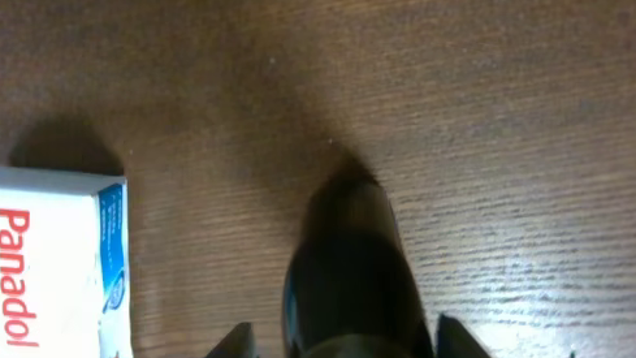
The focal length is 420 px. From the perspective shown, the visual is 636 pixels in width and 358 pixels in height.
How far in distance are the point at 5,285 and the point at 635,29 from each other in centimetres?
22.0

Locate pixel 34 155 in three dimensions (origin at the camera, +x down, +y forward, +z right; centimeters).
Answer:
(-0.9, 15.8, -10.5)

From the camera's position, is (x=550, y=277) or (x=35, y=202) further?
(x=550, y=277)

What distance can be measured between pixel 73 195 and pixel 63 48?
2.11 inches

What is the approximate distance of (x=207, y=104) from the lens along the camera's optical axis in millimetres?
149

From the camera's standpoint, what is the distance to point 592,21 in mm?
136

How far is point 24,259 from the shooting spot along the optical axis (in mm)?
134

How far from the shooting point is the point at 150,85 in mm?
149

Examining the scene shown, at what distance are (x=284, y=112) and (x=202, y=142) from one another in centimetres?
3.2

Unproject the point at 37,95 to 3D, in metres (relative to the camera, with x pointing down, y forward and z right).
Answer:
(-0.030, 0.152, -0.100)

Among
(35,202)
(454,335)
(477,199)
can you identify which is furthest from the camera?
(477,199)

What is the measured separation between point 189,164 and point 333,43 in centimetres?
6.7

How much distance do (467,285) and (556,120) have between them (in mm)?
69

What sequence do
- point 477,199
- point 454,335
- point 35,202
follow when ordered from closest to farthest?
point 454,335 < point 35,202 < point 477,199

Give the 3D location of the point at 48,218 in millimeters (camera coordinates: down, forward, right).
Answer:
(12, 132, -84)

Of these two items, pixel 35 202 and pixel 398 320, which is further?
pixel 35 202

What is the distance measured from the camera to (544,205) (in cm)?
15.2

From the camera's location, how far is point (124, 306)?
0.530 feet

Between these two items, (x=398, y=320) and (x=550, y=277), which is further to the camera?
(x=550, y=277)

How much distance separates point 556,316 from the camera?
16.4cm

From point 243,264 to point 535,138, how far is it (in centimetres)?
11.7

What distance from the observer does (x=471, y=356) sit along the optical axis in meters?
0.073

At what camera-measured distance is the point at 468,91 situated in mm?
143
